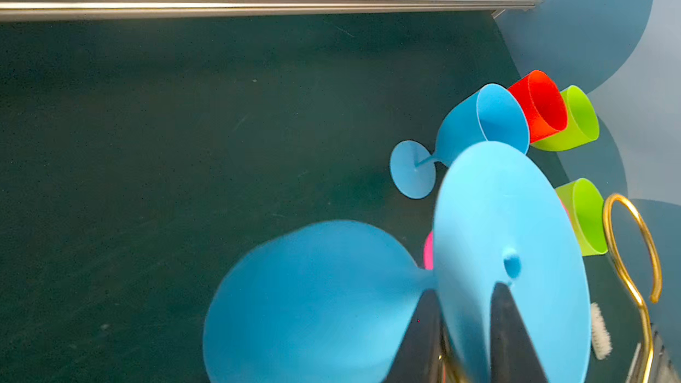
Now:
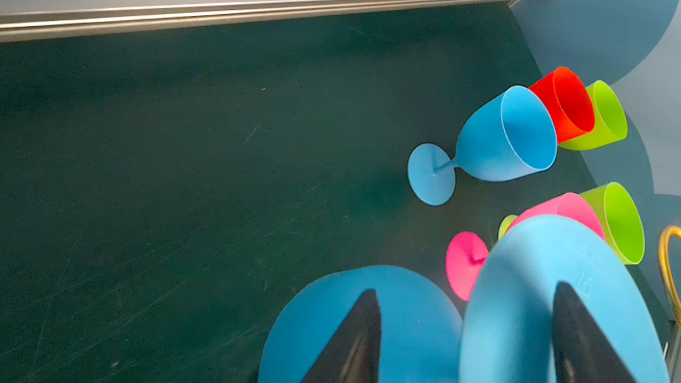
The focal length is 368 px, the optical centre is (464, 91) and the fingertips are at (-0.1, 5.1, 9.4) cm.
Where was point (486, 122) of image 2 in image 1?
[463, 117]
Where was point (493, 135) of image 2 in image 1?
[469, 129]
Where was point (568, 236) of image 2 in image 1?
[504, 163]
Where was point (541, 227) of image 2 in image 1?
[477, 151]
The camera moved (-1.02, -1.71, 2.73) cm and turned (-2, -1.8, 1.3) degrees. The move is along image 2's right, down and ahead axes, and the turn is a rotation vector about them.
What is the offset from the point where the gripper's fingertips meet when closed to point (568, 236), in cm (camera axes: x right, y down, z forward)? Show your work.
Same point in image 1: (504, 163)
Lens distortion: small
Without the rotation = (504, 163) rotated by (2, 1.8, -1.3) degrees = (517, 149)
Shift in y = 149 − 236 = -87 px
Pixels from centre = 149 − 91 = 58 px
Depth = (focal length × move down − pixels from centre × move ahead) / shift = (368 × (-1.71) − 58 × 2.73) / (-87) = (-629.28 − 158.34) / (-87) = -787.62 / (-87) = 9.1 cm
Right of the camera ≈ 2.6 cm
Down from the camera ≈ 3.3 cm
From the fingertips = (right, down, depth) − fingertips = (2.6, 3.3, 9.1) − (-0.1, 5.1, 9.4) = (2.7, -1.8, -0.3) cm
Between the fingers? maybe
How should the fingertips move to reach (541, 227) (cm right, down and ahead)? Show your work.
Same point in image 1: (477, 151)
Lens distortion: small
Without the rotation = (477, 151) rotated by (2, 1.8, -1.3) degrees = (490, 138)
Shift in y = 138 − 227 = -89 px
Pixels from centre = 138 − 91 = 47 px
Depth = (focal length × move down − pixels from centre × move ahead) / shift = (368 × (-1.71) − 47 × 2.73) / (-89) = (-629.28 − 128.31) / (-89) = -757.59 / (-89) = 8.5 cm
Right of the camera ≈ 1.8 cm
Down from the camera ≈ 2.9 cm
From the fingertips = (right, down, depth) − fingertips = (1.8, 2.9, 8.5) − (-0.1, 5.1, 9.4) = (1.9, -2.2, -0.9) cm
Between the fingers? no
